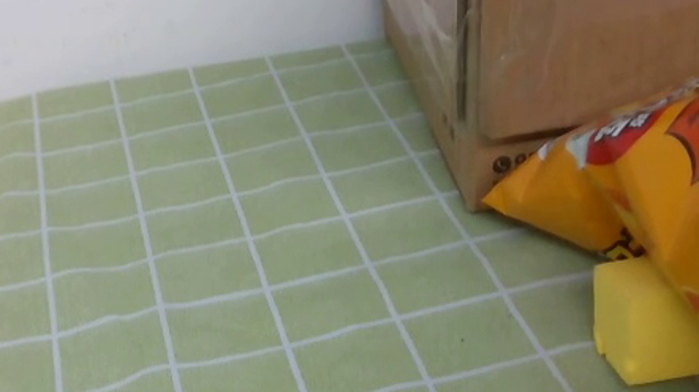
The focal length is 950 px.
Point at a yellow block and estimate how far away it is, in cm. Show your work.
Location: (653, 321)
Edge pixels: (645, 259), (665, 380)
Apparent size = √((665 - 645)² + (380 - 259)²) = 123 px
Physical size ≈ 4.7 cm
Depth = focal length · physical size / apparent size = 950 · 4.7 / 123 = 36.3 cm
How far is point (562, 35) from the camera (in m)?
0.398
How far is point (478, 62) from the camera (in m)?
0.407
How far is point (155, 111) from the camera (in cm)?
58.6
